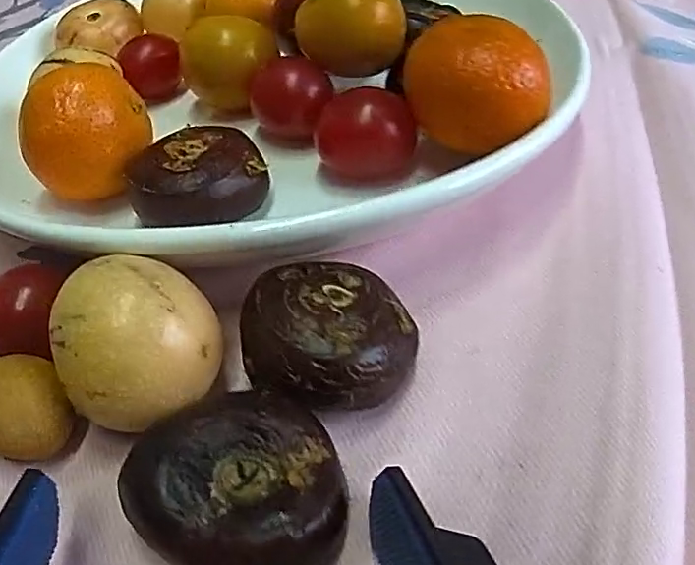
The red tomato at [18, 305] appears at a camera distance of 139 mm.
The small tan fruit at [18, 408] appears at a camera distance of 124 mm.
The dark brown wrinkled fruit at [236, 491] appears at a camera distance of 110 mm.
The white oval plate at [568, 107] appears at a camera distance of 167 mm.
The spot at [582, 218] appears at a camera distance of 183 mm.
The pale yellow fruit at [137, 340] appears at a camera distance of 120 mm.
